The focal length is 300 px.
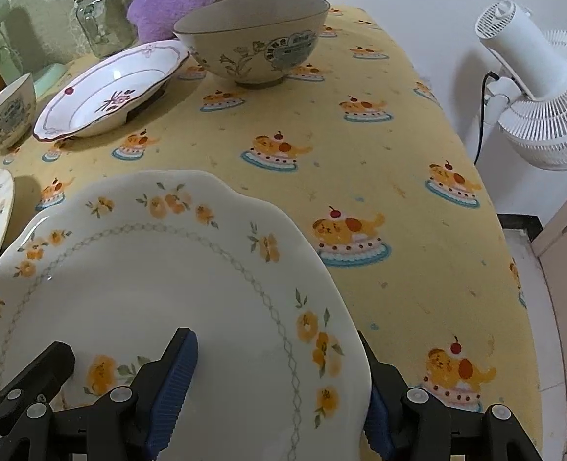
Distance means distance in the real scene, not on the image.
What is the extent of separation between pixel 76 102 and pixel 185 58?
0.15 meters

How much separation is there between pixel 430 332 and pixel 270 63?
0.20 m

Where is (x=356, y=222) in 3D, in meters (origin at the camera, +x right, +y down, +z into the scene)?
(0.039, -0.004, 0.156)

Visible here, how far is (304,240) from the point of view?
0.11m

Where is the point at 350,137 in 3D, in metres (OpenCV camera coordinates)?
(0.046, -0.063, 0.194)

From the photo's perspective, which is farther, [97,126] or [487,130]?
[487,130]

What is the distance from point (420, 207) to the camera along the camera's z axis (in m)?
0.16

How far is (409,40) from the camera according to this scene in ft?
1.49

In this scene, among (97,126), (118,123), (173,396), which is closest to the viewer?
(173,396)

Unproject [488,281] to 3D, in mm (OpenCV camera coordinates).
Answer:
(109, 24, 131)

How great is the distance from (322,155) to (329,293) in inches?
4.35

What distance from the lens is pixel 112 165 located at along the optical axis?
0.20 m

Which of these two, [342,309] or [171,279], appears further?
[171,279]

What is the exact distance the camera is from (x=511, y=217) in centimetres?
91.2

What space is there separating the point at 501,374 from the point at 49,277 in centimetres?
24.4

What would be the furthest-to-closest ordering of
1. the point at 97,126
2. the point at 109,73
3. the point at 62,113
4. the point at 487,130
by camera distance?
the point at 487,130 → the point at 109,73 → the point at 62,113 → the point at 97,126

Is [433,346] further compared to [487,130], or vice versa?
[487,130]

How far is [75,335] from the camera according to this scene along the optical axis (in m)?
0.12

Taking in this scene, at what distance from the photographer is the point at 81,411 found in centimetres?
6.2

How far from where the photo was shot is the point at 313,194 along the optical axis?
0.17 meters

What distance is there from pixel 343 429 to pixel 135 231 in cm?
13.0

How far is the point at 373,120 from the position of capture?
20.5 centimetres
